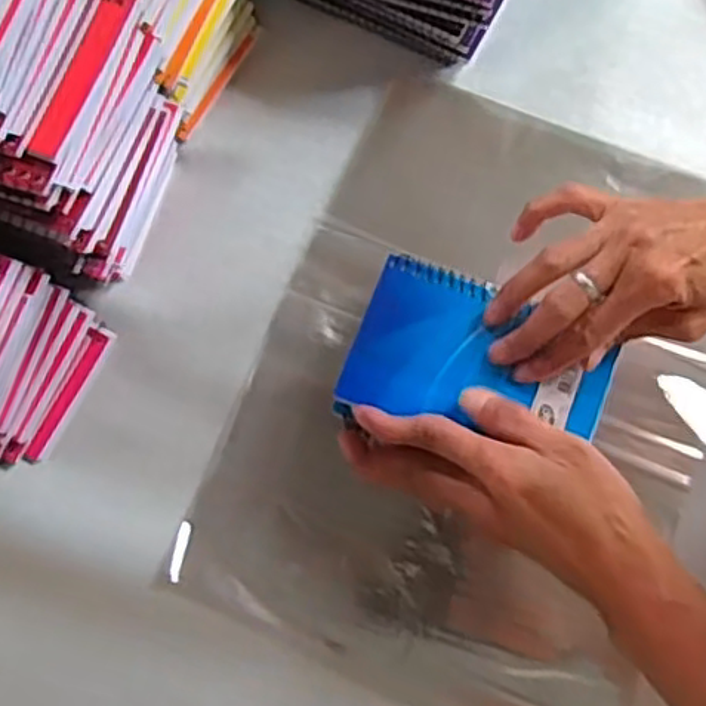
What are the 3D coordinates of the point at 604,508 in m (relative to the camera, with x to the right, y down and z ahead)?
(0.116, 0.071, 0.393)

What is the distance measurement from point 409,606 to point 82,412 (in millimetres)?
218

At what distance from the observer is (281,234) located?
52.6 centimetres

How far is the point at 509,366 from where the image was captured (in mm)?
434

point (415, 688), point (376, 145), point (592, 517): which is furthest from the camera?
point (376, 145)

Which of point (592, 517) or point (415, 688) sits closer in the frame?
point (592, 517)

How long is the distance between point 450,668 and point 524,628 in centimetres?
4.6

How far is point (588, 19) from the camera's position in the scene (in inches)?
20.38

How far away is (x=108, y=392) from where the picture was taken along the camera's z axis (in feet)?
1.691

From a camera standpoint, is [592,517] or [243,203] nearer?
[592,517]

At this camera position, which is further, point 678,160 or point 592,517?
point 678,160

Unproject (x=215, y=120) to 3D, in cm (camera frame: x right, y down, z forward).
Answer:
(-8.7, -14.7, 53.3)

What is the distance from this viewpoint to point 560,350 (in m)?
0.417

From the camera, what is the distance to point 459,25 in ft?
1.545

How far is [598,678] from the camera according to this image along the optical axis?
1.531 feet

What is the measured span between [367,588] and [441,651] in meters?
0.052

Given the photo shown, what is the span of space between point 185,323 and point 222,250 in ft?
0.162

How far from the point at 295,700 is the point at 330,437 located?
0.140m

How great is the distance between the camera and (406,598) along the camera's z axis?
1.614 ft

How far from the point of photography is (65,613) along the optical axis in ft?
1.648

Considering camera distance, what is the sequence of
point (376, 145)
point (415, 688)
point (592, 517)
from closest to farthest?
1. point (592, 517)
2. point (415, 688)
3. point (376, 145)

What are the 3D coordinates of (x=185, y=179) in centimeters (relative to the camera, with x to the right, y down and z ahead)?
(-10.4, -10.9, 53.2)

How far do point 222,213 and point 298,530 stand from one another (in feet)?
0.641
